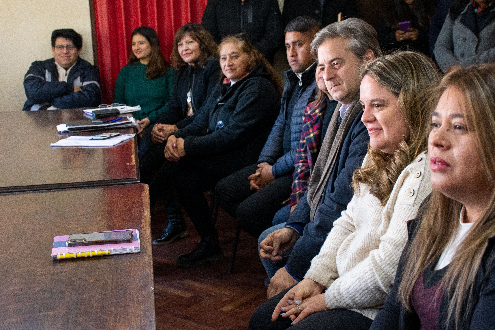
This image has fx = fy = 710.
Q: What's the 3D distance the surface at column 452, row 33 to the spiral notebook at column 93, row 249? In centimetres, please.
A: About 262.2 centimetres.
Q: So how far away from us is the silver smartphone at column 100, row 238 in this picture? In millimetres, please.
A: About 1772 millimetres.
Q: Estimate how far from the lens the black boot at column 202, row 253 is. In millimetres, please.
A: About 3361 millimetres.
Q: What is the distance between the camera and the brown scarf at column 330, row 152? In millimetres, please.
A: About 2395 millimetres.
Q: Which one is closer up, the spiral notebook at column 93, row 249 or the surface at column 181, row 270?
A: The spiral notebook at column 93, row 249.
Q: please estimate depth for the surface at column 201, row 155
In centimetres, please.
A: About 346.6 centimetres.
